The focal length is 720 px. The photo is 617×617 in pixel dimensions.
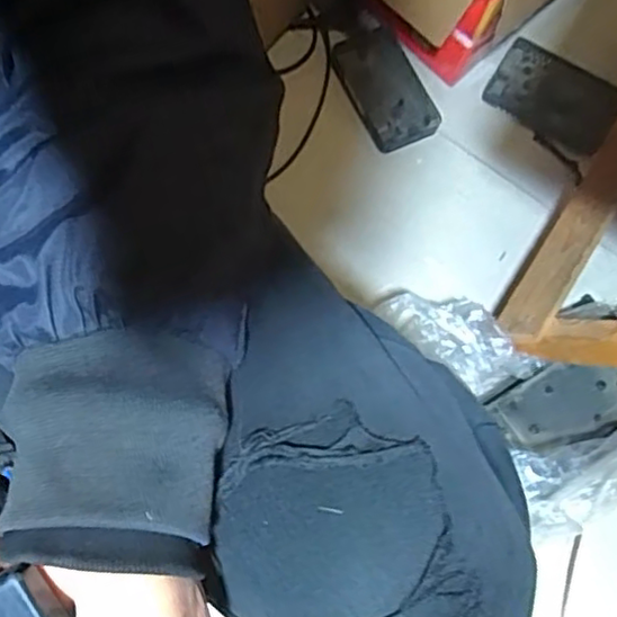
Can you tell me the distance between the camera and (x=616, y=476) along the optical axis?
0.763 metres

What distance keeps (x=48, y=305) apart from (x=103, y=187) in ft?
0.152

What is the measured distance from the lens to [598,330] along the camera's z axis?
709 millimetres

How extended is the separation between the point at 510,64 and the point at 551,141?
0.111 meters

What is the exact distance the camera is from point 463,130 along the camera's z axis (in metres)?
0.947

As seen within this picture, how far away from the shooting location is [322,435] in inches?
11.31

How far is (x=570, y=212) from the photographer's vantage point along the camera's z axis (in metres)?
0.838

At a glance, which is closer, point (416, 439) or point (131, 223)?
point (131, 223)

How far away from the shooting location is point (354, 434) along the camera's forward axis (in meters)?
0.287

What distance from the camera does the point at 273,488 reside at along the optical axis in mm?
283

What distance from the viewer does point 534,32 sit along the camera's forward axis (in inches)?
38.60

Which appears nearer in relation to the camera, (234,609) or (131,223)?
(131,223)

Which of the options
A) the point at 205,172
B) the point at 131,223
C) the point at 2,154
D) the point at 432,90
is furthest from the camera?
the point at 432,90

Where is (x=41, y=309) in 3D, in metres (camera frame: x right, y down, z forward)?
(-0.098, 0.001, 0.256)

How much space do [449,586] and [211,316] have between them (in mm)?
136

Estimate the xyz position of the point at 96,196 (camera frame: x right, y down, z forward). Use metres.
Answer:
(-0.077, -0.038, 0.259)

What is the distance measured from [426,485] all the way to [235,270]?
0.112 m

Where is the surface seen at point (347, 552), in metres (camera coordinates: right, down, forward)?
(0.014, 0.096, 0.272)

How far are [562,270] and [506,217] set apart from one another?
0.157 metres

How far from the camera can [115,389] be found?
0.812 ft

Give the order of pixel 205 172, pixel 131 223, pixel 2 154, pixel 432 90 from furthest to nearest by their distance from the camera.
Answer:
1. pixel 432 90
2. pixel 2 154
3. pixel 205 172
4. pixel 131 223

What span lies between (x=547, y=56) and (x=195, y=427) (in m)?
0.862
